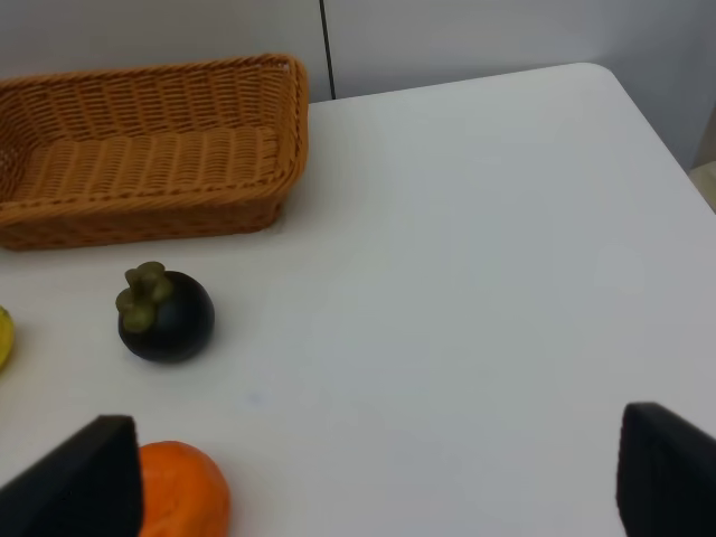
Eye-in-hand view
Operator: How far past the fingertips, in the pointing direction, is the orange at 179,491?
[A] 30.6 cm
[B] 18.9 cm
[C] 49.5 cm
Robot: B
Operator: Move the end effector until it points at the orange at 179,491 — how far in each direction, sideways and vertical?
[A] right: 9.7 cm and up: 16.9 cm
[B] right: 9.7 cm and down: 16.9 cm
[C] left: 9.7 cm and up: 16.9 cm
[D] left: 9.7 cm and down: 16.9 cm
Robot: D
